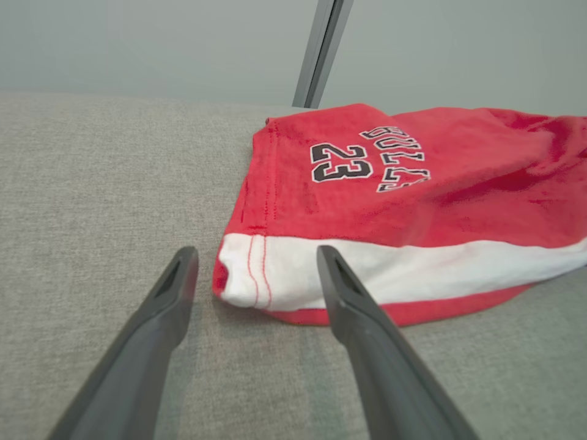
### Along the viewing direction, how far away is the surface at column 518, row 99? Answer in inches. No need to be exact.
About 32in.

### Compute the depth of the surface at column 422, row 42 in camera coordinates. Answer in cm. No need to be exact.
About 64cm.

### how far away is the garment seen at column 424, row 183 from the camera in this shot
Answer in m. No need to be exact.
About 0.16m.

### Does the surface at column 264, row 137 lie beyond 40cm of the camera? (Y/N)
N.

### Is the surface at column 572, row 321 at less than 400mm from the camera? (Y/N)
Y.

